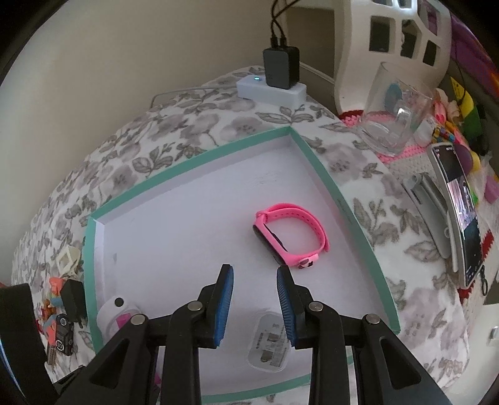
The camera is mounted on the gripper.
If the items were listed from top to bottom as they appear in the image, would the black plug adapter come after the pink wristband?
no
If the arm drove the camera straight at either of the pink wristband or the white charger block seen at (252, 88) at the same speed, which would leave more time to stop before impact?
the white charger block
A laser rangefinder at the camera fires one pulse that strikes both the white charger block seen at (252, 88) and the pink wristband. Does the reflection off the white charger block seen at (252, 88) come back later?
yes
